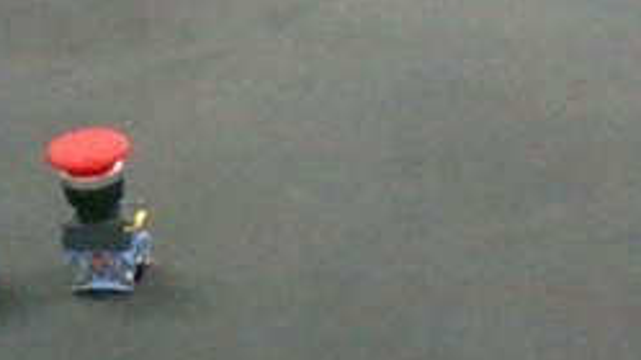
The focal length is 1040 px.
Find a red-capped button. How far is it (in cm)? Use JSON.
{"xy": [88, 153], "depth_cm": 49.6}
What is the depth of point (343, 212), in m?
0.617
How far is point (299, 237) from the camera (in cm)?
58.9
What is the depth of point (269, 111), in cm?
75.4
